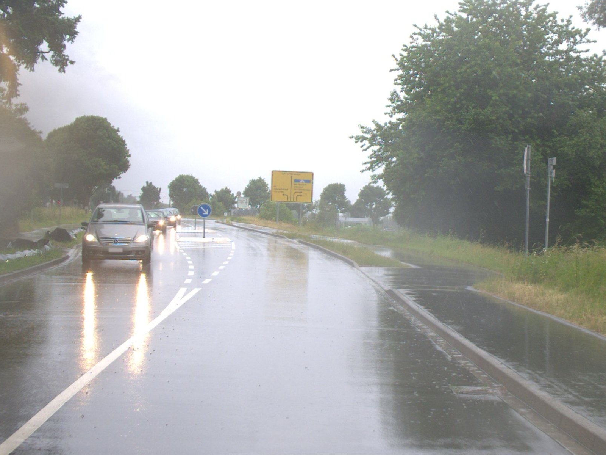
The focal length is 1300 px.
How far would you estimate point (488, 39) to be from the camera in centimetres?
6532

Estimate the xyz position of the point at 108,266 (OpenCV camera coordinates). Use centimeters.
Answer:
(-511, 101, 3419)

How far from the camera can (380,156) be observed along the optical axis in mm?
70652

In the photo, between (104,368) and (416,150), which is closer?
(104,368)

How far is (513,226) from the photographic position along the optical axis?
2682 inches

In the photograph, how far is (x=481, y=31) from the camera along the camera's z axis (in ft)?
213

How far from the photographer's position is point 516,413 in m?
10.8

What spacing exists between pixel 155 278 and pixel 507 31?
39.4m

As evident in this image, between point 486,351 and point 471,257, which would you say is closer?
point 486,351

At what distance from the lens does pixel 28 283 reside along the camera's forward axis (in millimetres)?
27561

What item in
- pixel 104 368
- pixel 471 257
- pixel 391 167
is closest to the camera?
pixel 104 368

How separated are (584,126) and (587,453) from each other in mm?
58526

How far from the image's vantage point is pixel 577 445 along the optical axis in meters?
8.80

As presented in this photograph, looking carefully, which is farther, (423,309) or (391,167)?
(391,167)

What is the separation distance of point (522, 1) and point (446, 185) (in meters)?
12.0

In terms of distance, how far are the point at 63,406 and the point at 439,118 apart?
55.4 metres

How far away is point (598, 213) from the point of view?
2483 inches

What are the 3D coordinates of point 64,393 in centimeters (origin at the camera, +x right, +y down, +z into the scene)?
(-191, 132, 1044)

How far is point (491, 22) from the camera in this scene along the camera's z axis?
64.4m

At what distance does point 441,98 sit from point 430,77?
1.47 meters

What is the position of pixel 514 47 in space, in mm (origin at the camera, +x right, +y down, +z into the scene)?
(10362, -8764, 63453)

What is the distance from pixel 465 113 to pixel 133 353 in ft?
176

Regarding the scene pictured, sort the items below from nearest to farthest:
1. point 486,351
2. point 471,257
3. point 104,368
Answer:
point 104,368 < point 486,351 < point 471,257
